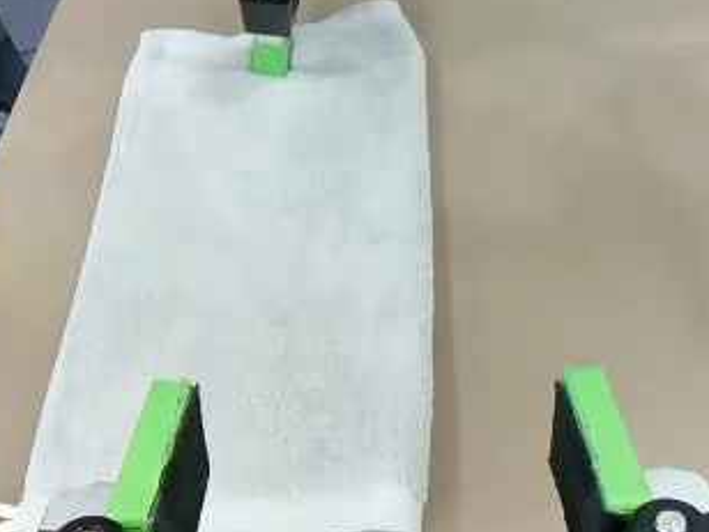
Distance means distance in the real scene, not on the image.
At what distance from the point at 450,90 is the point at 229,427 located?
0.245 meters

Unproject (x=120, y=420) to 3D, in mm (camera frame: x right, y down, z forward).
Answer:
(-109, 73, 376)

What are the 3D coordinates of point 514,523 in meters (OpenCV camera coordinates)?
(0.066, 0.109, 0.336)

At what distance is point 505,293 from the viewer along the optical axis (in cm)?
40.6

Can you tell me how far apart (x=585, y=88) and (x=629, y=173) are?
7.2cm

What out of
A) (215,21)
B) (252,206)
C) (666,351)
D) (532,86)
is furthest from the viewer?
(215,21)

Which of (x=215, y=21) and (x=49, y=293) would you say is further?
(x=215, y=21)

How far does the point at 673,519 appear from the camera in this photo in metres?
0.105

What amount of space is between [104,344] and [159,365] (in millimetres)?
34

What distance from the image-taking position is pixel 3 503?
1.161 feet

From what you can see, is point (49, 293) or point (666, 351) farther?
point (49, 293)

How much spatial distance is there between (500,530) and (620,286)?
14.0 cm

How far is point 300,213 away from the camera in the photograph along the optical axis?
444 mm

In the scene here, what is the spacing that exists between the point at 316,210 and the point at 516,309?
119 millimetres

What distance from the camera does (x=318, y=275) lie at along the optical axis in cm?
41.9

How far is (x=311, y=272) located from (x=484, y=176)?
0.364ft

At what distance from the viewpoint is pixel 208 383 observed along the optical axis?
385 millimetres

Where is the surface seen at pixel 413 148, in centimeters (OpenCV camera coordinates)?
(3.3, -6.6, 46.4)

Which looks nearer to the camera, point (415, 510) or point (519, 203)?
point (415, 510)

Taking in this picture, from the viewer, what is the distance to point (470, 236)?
0.428 metres

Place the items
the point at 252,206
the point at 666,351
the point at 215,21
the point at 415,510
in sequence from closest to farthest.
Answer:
the point at 415,510 < the point at 666,351 < the point at 252,206 < the point at 215,21

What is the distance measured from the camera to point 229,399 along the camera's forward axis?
0.380 m

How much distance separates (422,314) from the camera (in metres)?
0.401
